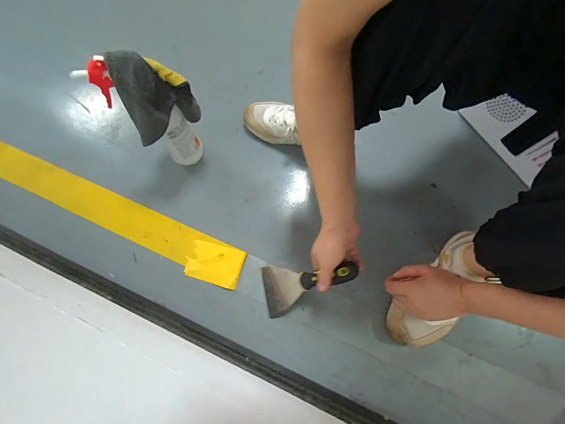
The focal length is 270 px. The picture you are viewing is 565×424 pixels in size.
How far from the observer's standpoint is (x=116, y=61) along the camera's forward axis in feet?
1.237

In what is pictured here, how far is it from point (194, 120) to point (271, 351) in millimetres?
460

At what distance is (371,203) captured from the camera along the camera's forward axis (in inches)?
23.73

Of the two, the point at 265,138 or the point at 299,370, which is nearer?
the point at 299,370

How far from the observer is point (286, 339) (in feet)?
1.653

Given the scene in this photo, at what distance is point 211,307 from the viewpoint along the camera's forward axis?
525 mm

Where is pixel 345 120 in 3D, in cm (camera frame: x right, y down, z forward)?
(7.7, -11.1, 32.9)

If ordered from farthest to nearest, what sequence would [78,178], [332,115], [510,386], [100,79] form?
1. [78,178]
2. [510,386]
3. [100,79]
4. [332,115]

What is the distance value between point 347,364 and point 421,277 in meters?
0.205

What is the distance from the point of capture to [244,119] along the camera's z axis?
0.617 m

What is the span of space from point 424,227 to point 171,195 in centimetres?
54.8

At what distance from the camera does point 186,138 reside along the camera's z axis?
542 millimetres

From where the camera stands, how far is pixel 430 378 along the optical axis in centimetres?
48.1

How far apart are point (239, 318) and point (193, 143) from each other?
1.194ft

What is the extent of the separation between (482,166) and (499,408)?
444 millimetres

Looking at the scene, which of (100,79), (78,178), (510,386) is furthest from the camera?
(78,178)

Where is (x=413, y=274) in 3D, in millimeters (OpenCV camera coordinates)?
(217, 103, 450)

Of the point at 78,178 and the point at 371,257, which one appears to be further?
the point at 78,178

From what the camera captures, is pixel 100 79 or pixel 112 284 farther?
pixel 112 284

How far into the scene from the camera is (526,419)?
0.462 metres

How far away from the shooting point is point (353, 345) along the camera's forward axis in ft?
1.630

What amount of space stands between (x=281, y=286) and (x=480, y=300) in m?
0.308

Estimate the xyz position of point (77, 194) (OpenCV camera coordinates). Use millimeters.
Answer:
(-462, -39, 610)
